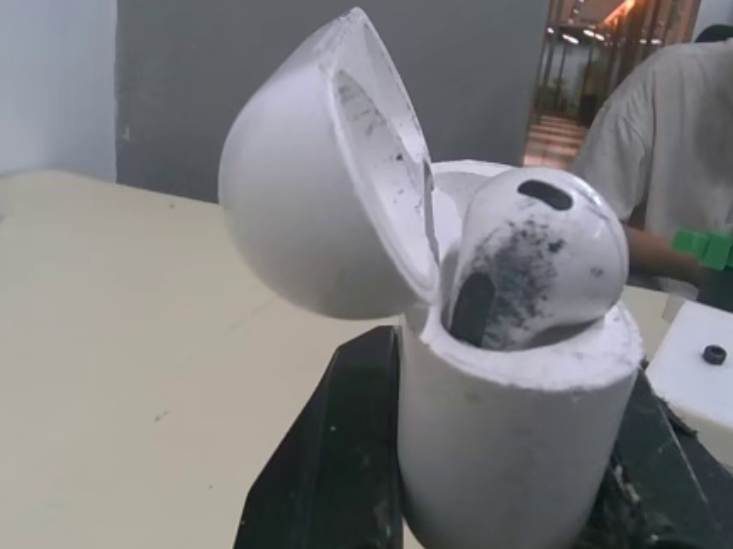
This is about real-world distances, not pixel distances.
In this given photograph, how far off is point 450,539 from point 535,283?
0.088 feet

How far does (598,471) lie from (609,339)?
0.043 ft

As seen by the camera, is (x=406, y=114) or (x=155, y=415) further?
(x=155, y=415)

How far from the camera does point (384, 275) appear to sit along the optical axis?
0.192ft

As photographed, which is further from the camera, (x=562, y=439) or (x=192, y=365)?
(x=192, y=365)

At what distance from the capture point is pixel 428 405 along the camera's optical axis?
0.06m

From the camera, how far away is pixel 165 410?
0.34 metres

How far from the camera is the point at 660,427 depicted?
65 mm

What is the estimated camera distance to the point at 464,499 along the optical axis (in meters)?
0.06

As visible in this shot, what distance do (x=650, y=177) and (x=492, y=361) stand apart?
0.96 m

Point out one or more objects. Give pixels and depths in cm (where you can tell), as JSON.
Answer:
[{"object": "earbud case", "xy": [508, 426], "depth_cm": 5.6}, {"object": "person", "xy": [671, 139], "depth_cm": 89.8}, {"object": "lid", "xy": [319, 173]}]

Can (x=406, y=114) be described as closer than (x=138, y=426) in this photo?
Yes

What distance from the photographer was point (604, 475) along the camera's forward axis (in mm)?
63

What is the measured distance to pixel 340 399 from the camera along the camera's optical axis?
70 mm

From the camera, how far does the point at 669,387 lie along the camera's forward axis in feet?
0.51

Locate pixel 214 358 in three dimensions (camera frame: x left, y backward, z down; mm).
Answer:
(87, -391, 49)

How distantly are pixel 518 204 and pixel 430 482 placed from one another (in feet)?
0.09

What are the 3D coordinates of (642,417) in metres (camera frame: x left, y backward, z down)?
(-0.028, -0.067, 0.015)
